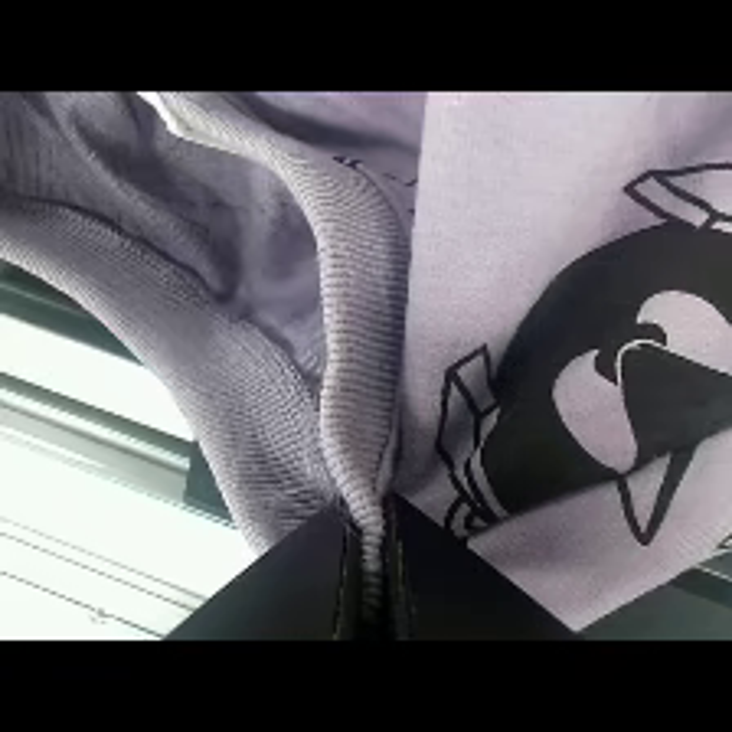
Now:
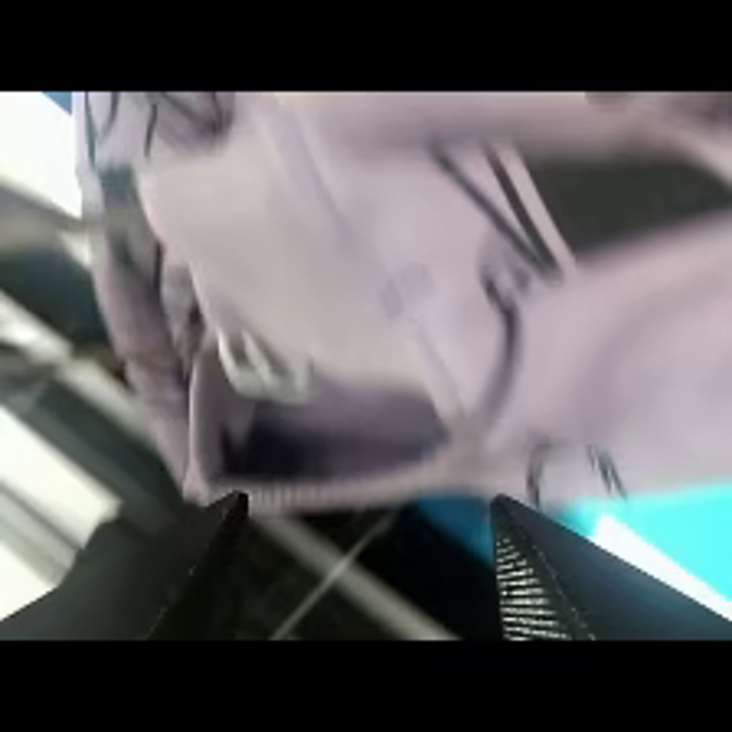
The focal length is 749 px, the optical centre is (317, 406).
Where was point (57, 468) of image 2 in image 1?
[137, 379]
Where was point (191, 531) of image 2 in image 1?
on the gripper
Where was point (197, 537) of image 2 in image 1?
on the gripper
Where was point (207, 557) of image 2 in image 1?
on the gripper
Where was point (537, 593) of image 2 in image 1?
on the gripper
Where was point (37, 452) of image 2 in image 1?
[106, 366]
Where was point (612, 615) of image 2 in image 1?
on the gripper
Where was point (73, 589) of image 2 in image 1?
on the gripper
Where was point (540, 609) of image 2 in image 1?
on the gripper
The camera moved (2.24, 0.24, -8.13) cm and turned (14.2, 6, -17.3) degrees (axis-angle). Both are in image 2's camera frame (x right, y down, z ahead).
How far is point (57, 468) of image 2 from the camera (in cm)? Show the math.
In image 1: (137, 379)
Lens distortion: small
Without the rotation = (137, 379) rotated by (-14.2, -6, 17.3) degrees = (38, 499)
Parallax in y = 499 − 468 = 31 px
Pixels from centre = 499 − 406 = 93 px
Depth = (focal length × move down − pixels from centre × move ahead) ÷ parallax = (749 × 0.24 − 93 × (-8.13)) ÷ 31 = (179.76 − (-756.09)) ÷ 31 = 935.85 ÷ 31 = 30.2 cm
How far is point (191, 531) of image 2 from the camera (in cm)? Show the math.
In image 1: it moves with the camera, so can't triangulate
Depth ≈ 13.9 cm
